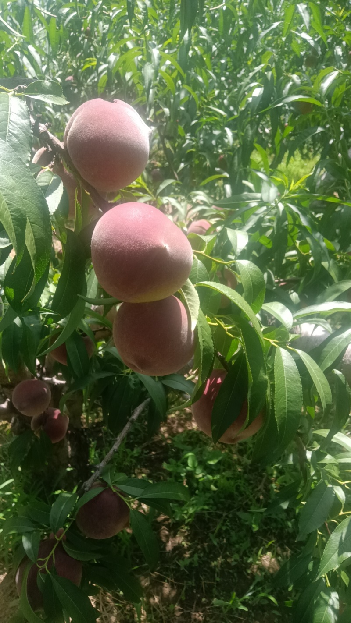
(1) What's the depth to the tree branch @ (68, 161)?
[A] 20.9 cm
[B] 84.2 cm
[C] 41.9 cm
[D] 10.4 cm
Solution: [C]
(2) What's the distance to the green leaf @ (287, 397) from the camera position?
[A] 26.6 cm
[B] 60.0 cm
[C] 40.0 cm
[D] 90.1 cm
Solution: [C]
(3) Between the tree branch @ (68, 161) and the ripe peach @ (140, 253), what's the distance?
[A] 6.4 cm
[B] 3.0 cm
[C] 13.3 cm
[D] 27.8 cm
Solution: [C]
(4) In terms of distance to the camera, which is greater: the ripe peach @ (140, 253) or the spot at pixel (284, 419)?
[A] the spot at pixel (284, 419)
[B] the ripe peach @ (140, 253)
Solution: [A]
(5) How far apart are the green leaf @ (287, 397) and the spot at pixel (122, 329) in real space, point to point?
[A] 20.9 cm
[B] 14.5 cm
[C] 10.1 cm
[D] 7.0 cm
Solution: [B]
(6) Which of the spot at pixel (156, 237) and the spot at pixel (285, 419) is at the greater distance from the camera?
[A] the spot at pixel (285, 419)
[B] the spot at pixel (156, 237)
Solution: [A]
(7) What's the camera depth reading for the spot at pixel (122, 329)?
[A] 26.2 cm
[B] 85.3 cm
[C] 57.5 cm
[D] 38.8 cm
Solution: [D]
